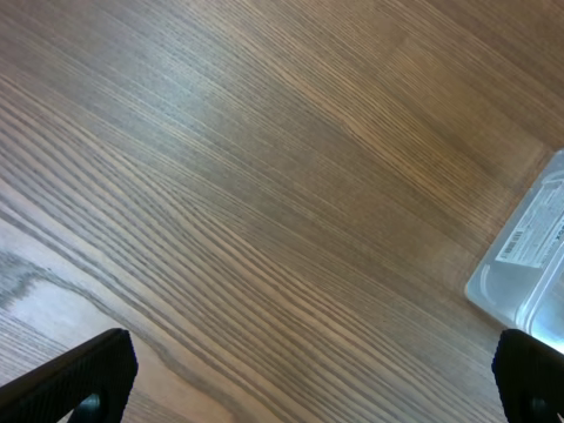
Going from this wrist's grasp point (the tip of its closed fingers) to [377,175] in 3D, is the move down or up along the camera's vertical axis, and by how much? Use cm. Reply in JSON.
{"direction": "up", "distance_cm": 6.4}

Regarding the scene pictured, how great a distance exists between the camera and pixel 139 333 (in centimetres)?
31.7

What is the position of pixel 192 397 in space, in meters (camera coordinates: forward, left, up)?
(0.320, 0.073, -0.154)

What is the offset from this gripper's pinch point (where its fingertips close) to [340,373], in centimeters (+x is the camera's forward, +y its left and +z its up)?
(22.8, -4.2, -10.4)

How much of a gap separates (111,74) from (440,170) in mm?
278

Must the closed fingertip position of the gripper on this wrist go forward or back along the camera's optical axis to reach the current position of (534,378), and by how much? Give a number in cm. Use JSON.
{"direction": "back", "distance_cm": 2.1}

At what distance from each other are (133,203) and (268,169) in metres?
0.110

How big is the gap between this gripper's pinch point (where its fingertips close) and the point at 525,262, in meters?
0.229

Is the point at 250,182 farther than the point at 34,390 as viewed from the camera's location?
Yes

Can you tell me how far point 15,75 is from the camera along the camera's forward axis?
1.009ft

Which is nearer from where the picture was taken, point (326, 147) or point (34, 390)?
point (34, 390)

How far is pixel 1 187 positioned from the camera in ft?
1.018

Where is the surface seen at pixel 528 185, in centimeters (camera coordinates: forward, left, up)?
(32.1, -22.0, 2.4)

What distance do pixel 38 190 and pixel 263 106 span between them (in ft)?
0.613

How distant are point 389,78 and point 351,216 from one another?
121 mm

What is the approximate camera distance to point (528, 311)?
225 millimetres

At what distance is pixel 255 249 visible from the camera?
1.038 feet

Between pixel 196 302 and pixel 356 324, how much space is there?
0.441ft

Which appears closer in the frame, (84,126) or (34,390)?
(34,390)

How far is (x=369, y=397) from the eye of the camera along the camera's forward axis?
1.063 ft

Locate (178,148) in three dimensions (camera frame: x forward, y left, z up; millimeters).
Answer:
(312, 82, 50)

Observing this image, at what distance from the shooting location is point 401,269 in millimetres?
320

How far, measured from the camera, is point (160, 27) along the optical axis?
0.309m

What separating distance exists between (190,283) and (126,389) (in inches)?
8.81

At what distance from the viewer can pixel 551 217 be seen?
258 mm
